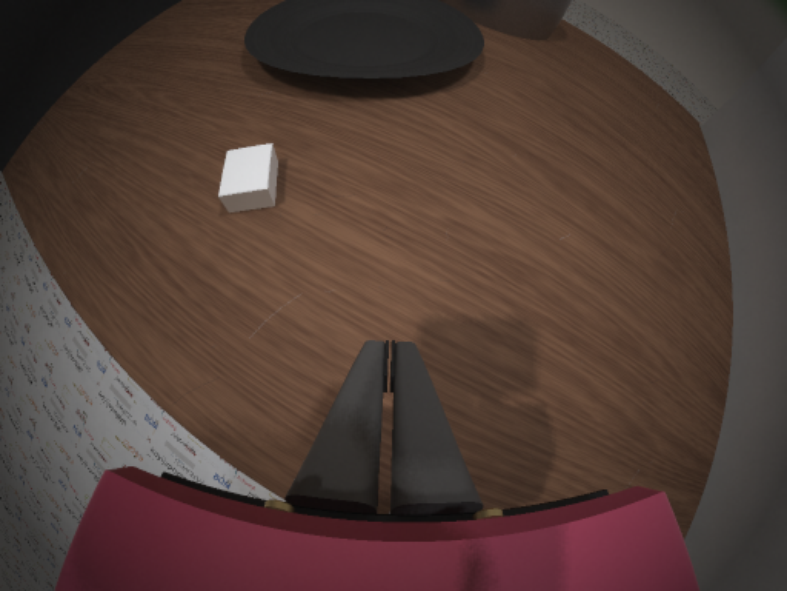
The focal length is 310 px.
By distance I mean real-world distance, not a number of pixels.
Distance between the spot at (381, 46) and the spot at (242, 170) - 193 mm
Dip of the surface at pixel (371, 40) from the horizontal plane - 0 deg
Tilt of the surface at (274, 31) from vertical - 65 deg
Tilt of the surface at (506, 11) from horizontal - 86 deg
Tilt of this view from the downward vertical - 17 deg
